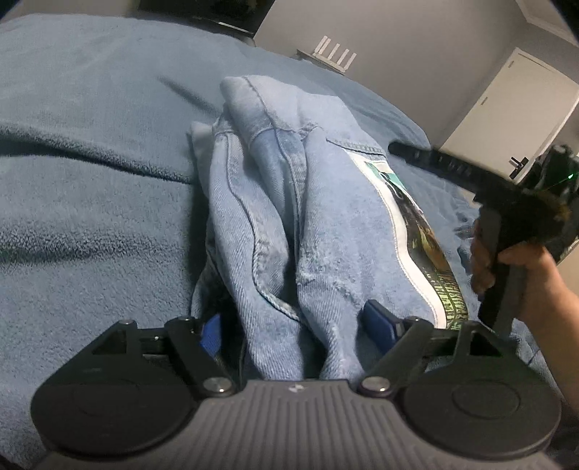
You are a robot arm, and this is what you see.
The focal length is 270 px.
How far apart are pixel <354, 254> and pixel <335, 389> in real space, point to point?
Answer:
~9.6cm
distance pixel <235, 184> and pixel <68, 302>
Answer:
~12.4cm
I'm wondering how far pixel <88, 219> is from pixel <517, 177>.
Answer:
~257.3cm
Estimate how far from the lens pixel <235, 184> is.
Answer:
~16.1cm
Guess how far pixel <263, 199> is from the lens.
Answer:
~16.1cm
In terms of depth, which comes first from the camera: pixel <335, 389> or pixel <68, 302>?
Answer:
pixel <335, 389>
